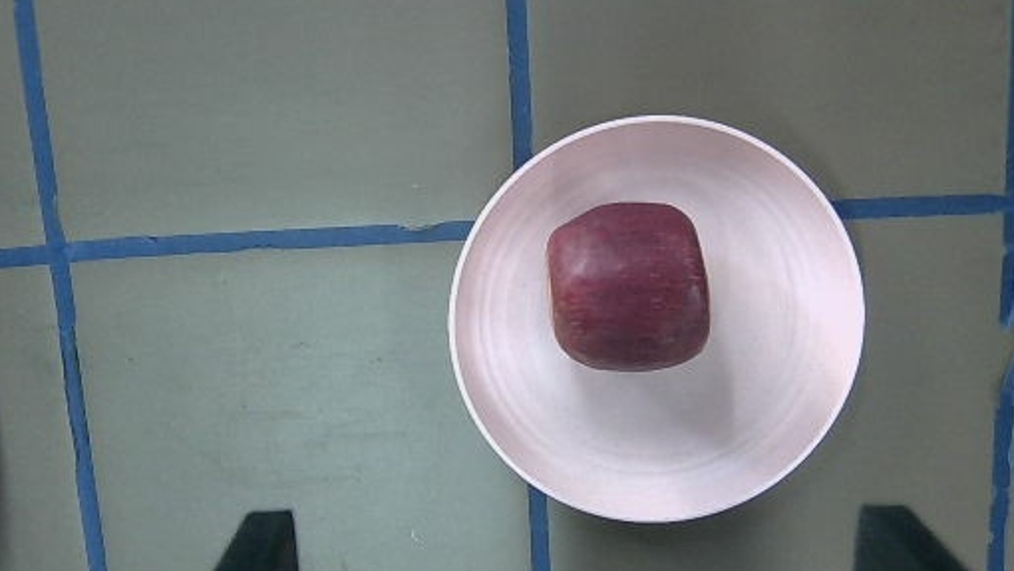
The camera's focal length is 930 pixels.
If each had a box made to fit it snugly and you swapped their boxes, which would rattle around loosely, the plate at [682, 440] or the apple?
the apple
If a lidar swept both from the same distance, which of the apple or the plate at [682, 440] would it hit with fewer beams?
the apple
